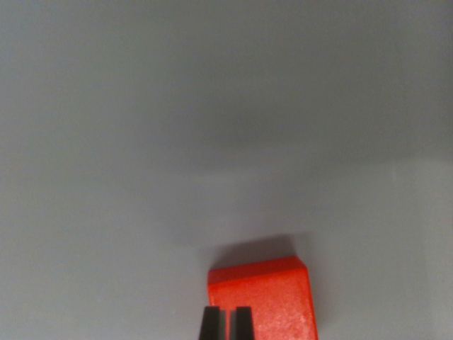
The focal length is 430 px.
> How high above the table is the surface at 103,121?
0.0 inches.
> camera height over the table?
8.0 inches.
